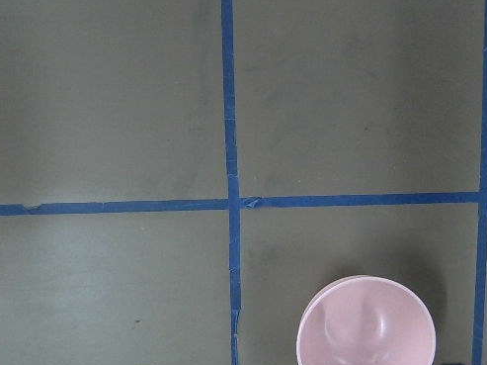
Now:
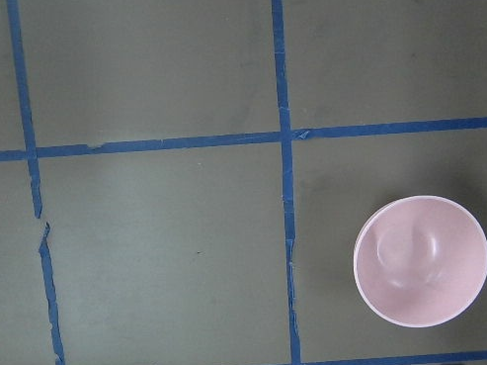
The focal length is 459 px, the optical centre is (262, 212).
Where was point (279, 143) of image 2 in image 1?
[226, 211]
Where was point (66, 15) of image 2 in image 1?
[6, 70]
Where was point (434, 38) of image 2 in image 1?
[388, 112]
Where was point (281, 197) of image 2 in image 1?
[227, 266]
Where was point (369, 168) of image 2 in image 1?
[320, 240]
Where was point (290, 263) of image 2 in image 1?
[235, 335]
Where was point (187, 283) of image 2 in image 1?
[124, 352]
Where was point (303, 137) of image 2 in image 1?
[252, 206]
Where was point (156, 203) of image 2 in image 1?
[95, 268]
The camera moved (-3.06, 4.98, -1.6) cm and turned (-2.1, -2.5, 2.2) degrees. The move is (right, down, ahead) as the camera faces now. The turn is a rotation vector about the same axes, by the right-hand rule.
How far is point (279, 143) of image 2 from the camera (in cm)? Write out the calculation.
Same point in image 1: (226, 211)
Lens distortion: small
Without the rotation = (226, 211) rotated by (2.1, 2.5, -2.2) degrees = (246, 195)
Parallax in y = 195 - 143 = 52 px
Pixels from centre = 195 - 212 = -17 px
Depth = (focal length * move down - pixels from centre * move ahead) / parallax = (459 * 4.98 - (-17) * (-1.6)) / 52 = (2285.82 - 27.2) / 52 = 2258.62 / 52 = 43.4 cm
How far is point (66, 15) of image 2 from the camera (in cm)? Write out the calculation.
Same point in image 1: (6, 70)
Lens distortion: small
Without the rotation = (6, 70) rotated by (2.1, 2.5, -2.2) degrees = (23, 64)
Parallax in y = 64 - 15 = 49 px
Pixels from centre = 64 - 212 = -148 px
Depth = (focal length * move down - pixels from centre * move ahead) / parallax = (459 * 4.98 - (-148) * (-1.6)) / 49 = (2285.82 - 236.8) / 49 = 2049.02 / 49 = 41.8 cm
